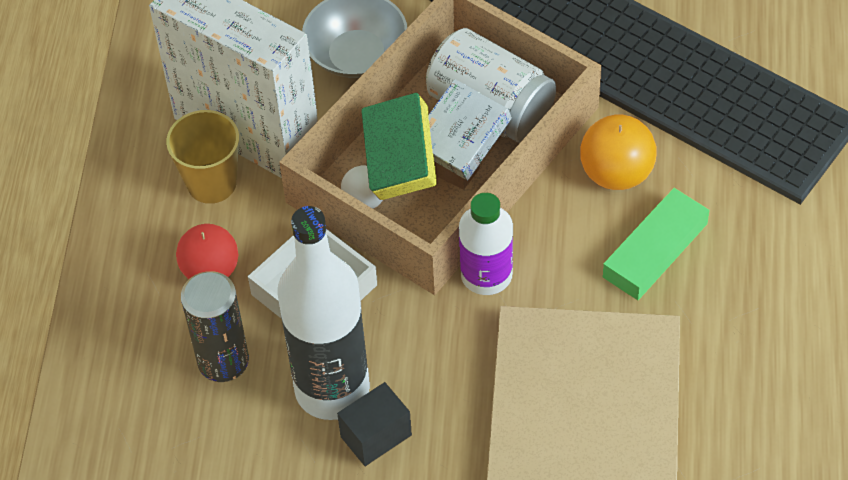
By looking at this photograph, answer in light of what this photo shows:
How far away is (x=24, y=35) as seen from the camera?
3.31 metres

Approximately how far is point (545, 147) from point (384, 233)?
0.21 m

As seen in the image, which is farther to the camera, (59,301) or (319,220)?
(59,301)

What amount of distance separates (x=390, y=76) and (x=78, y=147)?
1.08 meters

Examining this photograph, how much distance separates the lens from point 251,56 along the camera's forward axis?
6.721 ft

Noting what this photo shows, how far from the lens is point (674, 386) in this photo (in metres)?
2.02

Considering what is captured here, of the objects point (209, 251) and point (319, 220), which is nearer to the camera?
point (319, 220)

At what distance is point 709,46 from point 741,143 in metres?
0.14

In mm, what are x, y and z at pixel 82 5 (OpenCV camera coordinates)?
(-559, -384, 3339)

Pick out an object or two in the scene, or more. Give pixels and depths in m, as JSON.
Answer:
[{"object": "bottle", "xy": [486, 245], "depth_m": 2.039}, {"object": "box", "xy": [465, 128], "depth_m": 2.135}]

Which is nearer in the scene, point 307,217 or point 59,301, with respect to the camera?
point 307,217

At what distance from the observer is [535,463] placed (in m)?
1.98

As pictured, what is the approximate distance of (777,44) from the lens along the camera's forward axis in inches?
89.88

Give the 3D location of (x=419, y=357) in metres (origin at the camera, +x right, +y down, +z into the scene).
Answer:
(-0.005, 0.120, 2.075)

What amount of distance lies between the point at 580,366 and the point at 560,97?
353mm

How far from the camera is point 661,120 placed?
221.3 cm

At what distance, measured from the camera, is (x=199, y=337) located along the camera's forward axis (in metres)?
1.99

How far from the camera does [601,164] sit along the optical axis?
83.92 inches
